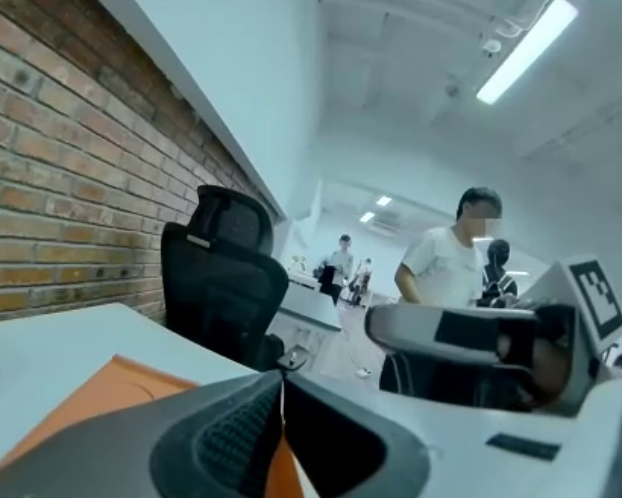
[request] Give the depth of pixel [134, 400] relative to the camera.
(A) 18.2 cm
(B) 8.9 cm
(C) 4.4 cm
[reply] (A) 18.2 cm
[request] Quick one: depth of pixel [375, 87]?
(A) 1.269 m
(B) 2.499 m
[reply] (B) 2.499 m
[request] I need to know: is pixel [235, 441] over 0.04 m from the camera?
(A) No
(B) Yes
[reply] (B) Yes
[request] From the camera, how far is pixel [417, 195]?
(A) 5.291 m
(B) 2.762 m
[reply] (B) 2.762 m
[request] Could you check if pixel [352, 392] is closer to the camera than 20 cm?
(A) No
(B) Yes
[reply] (B) Yes
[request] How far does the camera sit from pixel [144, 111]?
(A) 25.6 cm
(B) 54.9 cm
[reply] (B) 54.9 cm
